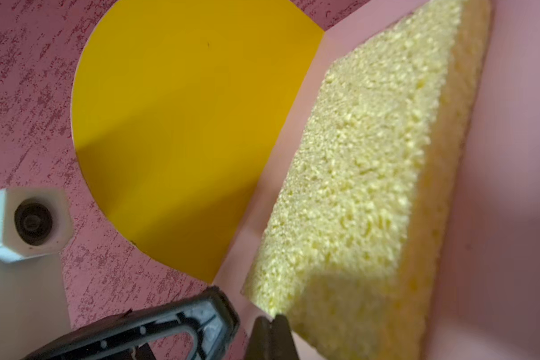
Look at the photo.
Prompt: how long the yellow sponge @ [344, 267] in real life
a. 23 centimetres
b. 88 centimetres
c. 45 centimetres
d. 12 centimetres
Response: d

Prompt: How far away from the viewer does the yellow sponge @ [344, 267] sit?
a. 9 centimetres
b. 6 centimetres
Response: a

